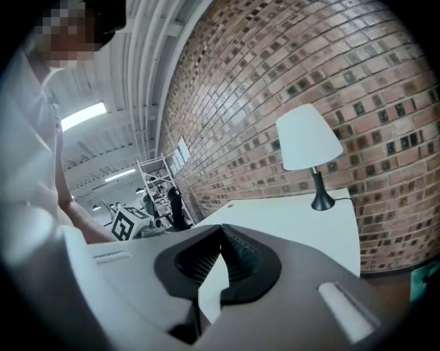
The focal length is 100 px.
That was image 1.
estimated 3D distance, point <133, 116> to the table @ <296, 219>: 116.1 inches
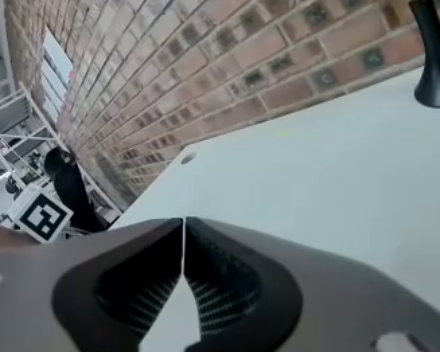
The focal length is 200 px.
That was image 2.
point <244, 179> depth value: 14.9 inches
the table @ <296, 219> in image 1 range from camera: 12.6 inches
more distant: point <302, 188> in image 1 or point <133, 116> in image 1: Point <133, 116> in image 1
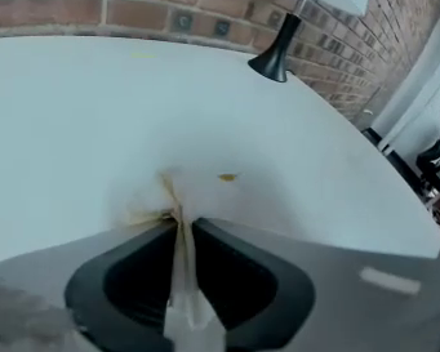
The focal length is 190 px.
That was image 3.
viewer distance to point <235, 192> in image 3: 6.8 inches
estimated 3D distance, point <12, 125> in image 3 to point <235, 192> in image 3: 8.1 inches
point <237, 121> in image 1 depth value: 23.4 inches
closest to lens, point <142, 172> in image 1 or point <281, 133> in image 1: Point <281, 133> in image 1
